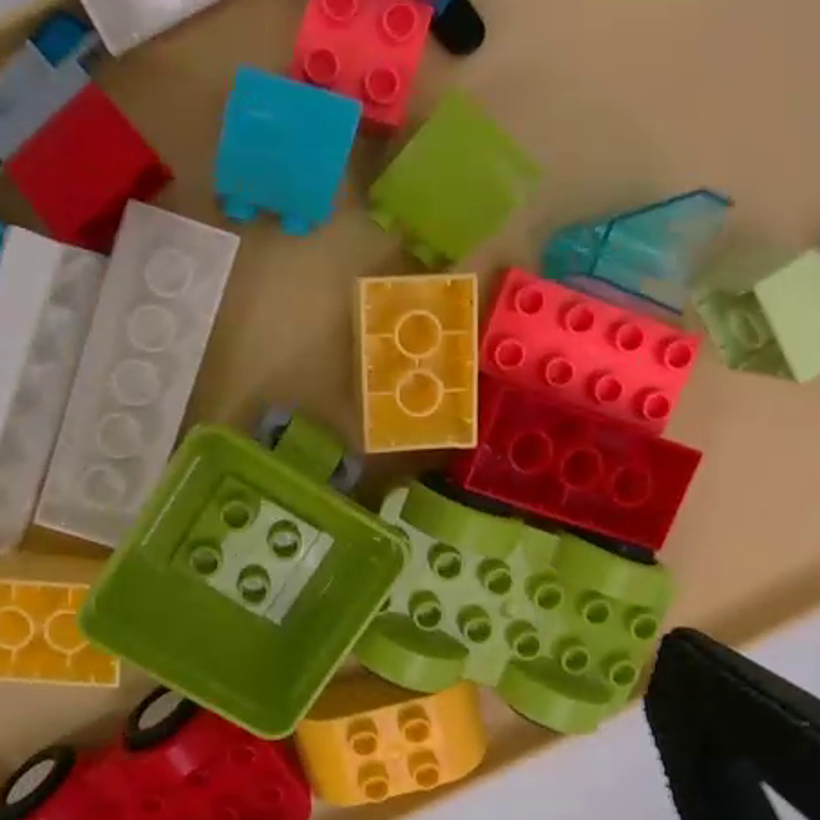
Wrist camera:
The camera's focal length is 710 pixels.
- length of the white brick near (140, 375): 9.8cm
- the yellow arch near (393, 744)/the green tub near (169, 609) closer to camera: the green tub
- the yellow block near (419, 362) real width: 3.3cm
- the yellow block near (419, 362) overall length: 4.8cm
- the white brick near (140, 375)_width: 3.3cm
